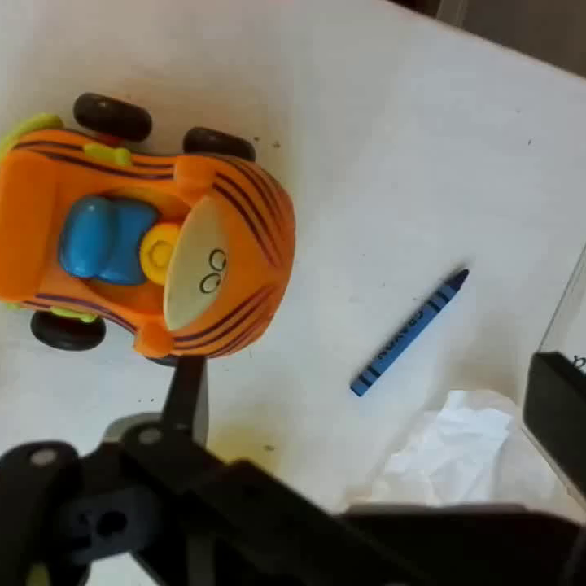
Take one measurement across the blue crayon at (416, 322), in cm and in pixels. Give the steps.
Physical span ~ 8.5 cm
Edge pixels: (353, 392), (466, 267)
Span in the image = sqrt((466 - 353)**2 + (392 - 267)**2) = 169 px
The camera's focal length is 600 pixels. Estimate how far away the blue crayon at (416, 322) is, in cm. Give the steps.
Depth = focal length * physical span / span in the image = 600 * 8.5 / 169 = 30.2 cm
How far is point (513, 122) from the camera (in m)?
0.29
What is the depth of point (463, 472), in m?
0.33
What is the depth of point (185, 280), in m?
0.20
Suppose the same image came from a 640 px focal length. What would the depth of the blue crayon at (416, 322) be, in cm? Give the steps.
Depth = focal length * physical span / span in the image = 640 * 8.5 / 169 = 32.2 cm
